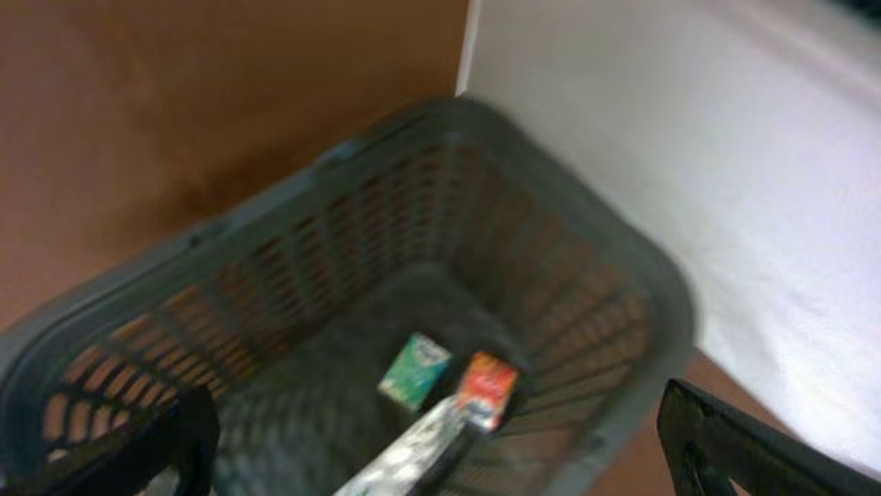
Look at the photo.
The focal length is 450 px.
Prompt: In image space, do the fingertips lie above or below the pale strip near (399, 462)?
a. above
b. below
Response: a

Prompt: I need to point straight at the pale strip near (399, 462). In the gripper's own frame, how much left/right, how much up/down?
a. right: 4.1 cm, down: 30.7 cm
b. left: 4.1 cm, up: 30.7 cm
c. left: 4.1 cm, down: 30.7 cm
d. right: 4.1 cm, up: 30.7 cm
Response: c

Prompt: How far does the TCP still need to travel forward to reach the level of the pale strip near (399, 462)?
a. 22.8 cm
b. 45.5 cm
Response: a

